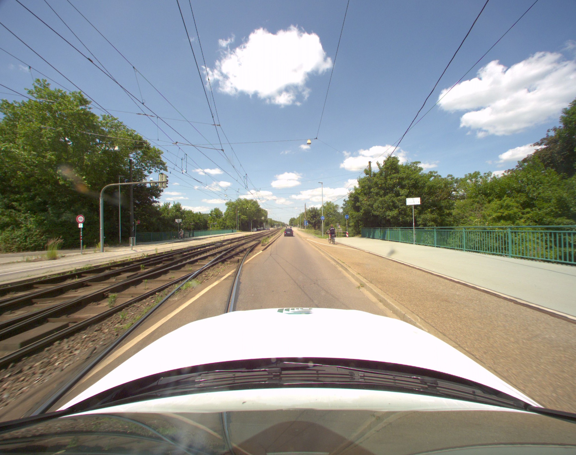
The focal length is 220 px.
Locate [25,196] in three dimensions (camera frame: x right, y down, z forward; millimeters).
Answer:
(-30295, -3308, 24523)

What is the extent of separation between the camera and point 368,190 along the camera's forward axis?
26.6m

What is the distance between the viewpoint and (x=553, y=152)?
20.0m

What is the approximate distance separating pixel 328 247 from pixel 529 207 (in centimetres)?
1821

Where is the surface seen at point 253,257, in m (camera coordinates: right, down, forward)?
(-1.97, 1.58, 11.04)

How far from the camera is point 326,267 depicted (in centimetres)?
810

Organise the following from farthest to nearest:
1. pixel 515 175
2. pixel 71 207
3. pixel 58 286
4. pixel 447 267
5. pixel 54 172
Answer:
pixel 71 207 → pixel 54 172 → pixel 515 175 → pixel 447 267 → pixel 58 286

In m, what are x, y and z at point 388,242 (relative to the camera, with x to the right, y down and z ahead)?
(8.54, 1.42, 19.04)

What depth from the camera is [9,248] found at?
22353 millimetres

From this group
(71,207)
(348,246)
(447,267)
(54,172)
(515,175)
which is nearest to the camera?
(447,267)

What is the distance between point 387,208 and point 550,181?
1260cm

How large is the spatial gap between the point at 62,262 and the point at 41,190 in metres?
19.9

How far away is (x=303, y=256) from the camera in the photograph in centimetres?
1145

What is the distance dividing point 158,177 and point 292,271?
15588 mm

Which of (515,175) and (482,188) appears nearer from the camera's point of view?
(515,175)

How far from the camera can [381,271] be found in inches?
268

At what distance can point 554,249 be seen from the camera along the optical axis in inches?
573

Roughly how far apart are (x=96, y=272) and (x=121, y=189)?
2819 cm

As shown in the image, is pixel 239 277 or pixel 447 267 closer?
pixel 239 277

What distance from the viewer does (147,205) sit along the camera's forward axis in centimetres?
3329

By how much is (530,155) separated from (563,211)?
9248 millimetres

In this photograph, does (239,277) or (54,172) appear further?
(54,172)

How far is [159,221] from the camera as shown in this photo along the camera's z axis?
123ft
